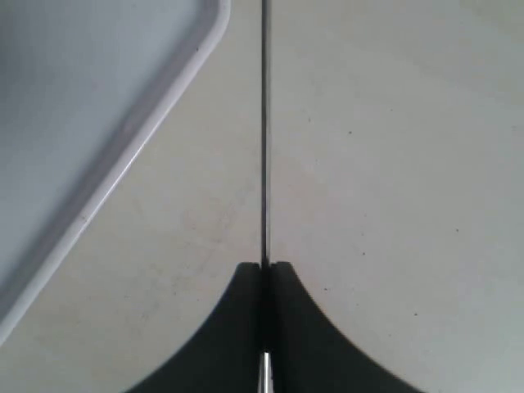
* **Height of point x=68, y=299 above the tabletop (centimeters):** 0
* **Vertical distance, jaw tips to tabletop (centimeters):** 10
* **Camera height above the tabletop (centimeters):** 22
